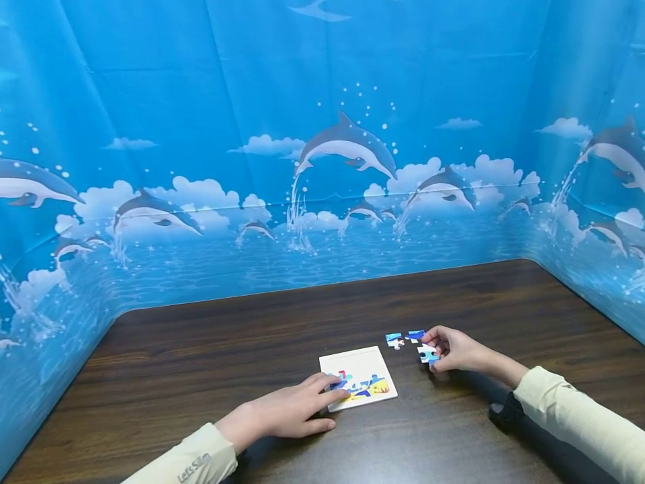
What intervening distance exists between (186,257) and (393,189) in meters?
0.467

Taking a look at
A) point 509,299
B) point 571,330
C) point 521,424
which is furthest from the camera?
point 509,299

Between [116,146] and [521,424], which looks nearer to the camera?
[521,424]

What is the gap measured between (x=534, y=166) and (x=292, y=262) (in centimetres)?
57.0

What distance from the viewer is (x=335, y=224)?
0.683m

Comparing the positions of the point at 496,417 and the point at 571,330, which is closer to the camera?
the point at 496,417

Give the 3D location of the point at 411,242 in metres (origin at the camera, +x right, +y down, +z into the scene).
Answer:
(0.206, 0.001, 0.720)

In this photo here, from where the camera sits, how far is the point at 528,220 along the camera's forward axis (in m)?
0.703

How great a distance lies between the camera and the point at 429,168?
2.052ft

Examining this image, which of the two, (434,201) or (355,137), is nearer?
(355,137)

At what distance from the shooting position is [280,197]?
643 mm

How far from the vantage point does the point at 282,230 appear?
26.81 inches

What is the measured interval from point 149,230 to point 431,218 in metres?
0.588

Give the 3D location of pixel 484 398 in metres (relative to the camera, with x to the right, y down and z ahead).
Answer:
(0.243, 0.261, 0.462)

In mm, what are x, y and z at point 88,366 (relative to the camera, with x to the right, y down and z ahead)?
(-437, 259, 629)

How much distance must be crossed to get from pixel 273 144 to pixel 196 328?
0.447m

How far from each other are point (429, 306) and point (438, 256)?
155 mm

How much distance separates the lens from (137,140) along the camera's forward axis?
1.856 feet

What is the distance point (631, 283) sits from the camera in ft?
1.661

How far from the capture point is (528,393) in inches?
14.64

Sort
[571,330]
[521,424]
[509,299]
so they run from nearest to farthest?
[521,424]
[571,330]
[509,299]

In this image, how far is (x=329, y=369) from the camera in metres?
0.546

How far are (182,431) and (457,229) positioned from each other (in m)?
0.660
